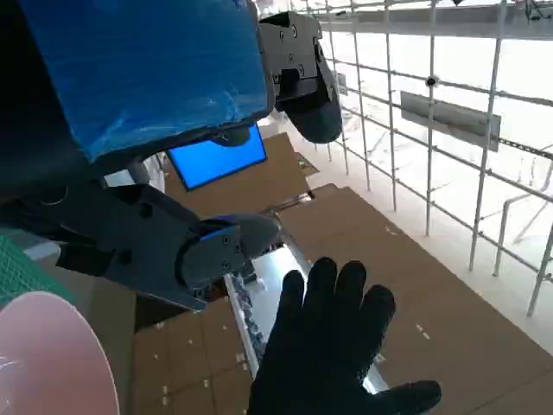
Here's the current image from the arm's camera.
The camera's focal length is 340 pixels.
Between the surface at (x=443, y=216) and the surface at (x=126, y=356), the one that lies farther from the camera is the surface at (x=443, y=216).
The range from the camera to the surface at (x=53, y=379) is 0.29 metres.
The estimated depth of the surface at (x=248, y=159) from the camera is 1.44 metres.
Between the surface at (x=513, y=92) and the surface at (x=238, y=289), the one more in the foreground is the surface at (x=513, y=92).
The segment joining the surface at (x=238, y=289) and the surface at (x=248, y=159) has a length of 2.01 metres.
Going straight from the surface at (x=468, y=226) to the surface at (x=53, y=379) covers 3.62 metres.
